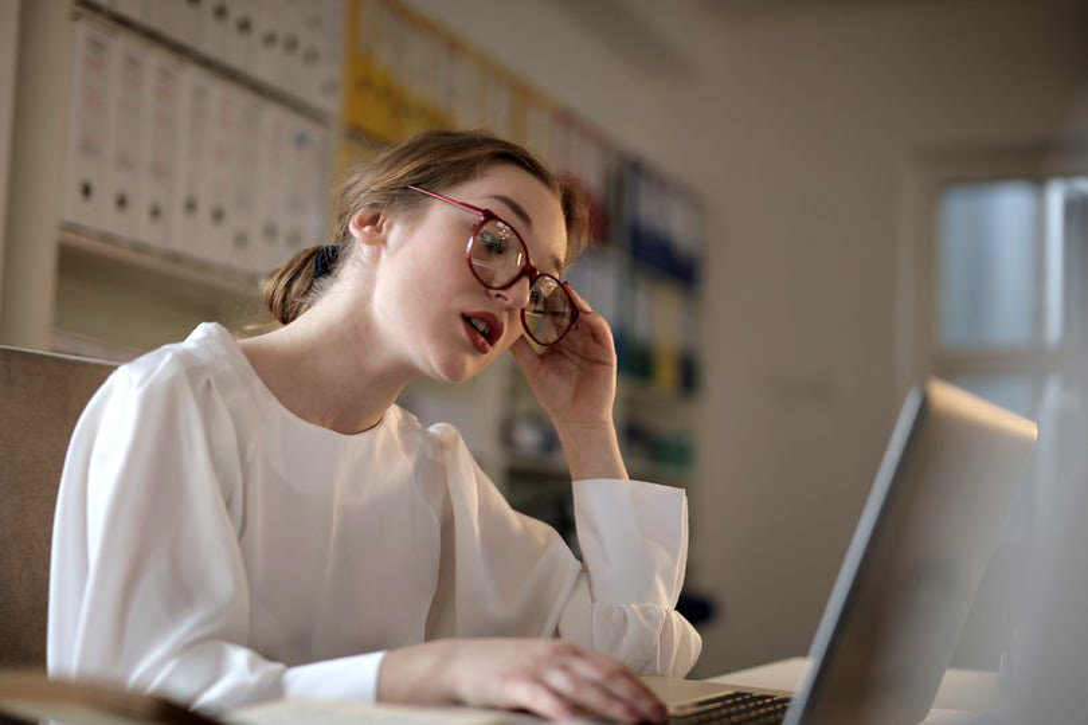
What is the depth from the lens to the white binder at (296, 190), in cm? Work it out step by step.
Edges: (296, 117), (299, 249)
Physical span across the view ~ 31.8 cm
Span in pixels = sqrt((299 - 296)**2 + (249 - 117)**2) = 132 px
Focal length ~ 1190 px
Depth = focal length * physical span / span in pixels = 1190 * 31.8 / 132 = 286.7 cm
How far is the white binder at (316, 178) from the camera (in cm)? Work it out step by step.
Edges: (314, 125), (320, 242)
Physical span across the view ~ 28.8 cm
Span in pixels = sqrt((320 - 314)**2 + (242 - 125)**2) = 117 px
Depth = focal length * physical span / span in pixels = 1190 * 28.8 / 117 = 292.9 cm
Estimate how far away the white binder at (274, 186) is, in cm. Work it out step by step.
Edges: (270, 102), (266, 272)
Physical span across the view ~ 39.4 cm
Span in pixels = sqrt((270 - 266)**2 + (272 - 102)**2) = 170 px
Depth = focal length * physical span / span in pixels = 1190 * 39.4 / 170 = 275.8 cm
